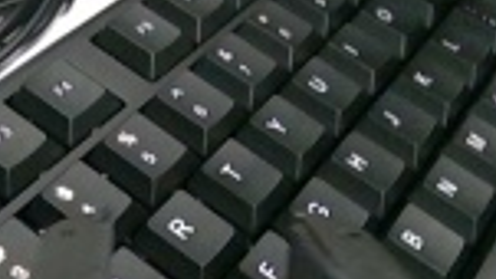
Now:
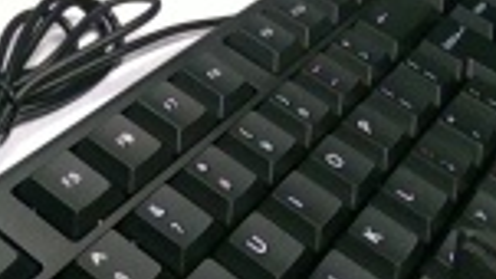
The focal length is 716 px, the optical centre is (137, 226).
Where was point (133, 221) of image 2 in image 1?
[204, 64]
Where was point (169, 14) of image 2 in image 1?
out of view
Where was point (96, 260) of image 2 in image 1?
[175, 95]
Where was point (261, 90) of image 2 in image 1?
out of view
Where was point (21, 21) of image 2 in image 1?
out of view
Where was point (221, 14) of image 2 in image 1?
out of view
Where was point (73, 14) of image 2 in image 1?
out of view
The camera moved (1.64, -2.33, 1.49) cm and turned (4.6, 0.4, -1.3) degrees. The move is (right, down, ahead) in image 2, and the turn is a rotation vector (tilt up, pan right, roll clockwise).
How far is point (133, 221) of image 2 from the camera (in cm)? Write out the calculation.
Same point in image 1: (204, 64)
Lens distortion: small
Without the rotation = (204, 64) rotated by (-4.6, -0.4, 1.3) degrees = (201, 125)
Disparity in y = 125 - 221 = -96 px
Pixels from centre = 125 - 226 = -101 px
Depth = (focal length * move down - pixels from centre * move ahead) / disparity = (716 * (-2.33) - (-101) * 1.49) / (-96) = (-1668.28 - (-150.49)) / (-96) = -1517.79 / (-96) = 15.8 cm
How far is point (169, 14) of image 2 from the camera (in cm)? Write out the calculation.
Same point in image 1: out of view, so can't triangulate
Estimated depth ~ 24.1 cm
